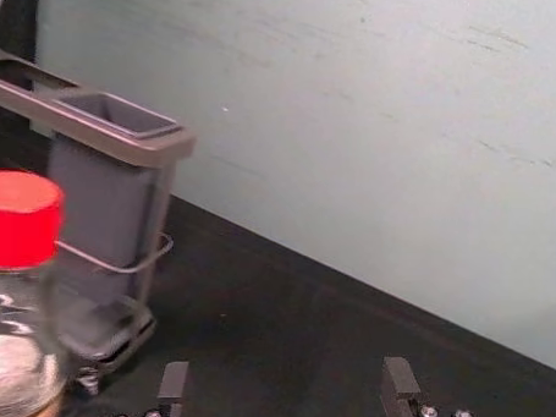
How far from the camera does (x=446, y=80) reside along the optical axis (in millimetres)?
713

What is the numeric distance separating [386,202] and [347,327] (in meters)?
0.386

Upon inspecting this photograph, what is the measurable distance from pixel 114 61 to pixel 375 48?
1.583 ft

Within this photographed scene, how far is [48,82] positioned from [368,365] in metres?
0.334

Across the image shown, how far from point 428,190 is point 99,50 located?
25.39 inches

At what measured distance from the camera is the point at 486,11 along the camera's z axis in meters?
0.669

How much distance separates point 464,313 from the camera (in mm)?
818

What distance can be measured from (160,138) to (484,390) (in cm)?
36.2

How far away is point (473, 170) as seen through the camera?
74.1 cm

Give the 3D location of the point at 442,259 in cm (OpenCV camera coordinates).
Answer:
(26.9, 8.4, 80.1)

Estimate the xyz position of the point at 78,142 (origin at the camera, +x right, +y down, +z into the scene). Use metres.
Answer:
(-0.115, -0.038, 0.270)

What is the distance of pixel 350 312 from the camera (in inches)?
18.74

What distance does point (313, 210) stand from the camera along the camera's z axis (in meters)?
0.850

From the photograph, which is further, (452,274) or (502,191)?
(452,274)

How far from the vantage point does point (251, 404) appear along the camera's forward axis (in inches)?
13.28

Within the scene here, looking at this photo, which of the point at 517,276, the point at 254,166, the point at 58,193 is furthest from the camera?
the point at 254,166

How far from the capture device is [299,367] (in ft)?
1.270

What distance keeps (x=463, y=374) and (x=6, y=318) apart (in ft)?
1.330

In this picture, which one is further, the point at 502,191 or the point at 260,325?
the point at 502,191

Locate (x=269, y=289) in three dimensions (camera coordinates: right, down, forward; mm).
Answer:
(-9, 78, 469)

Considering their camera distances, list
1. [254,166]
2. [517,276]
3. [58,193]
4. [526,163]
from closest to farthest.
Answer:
[58,193]
[526,163]
[517,276]
[254,166]

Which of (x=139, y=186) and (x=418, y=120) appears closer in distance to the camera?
(x=139, y=186)

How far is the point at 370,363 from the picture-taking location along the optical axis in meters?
0.418
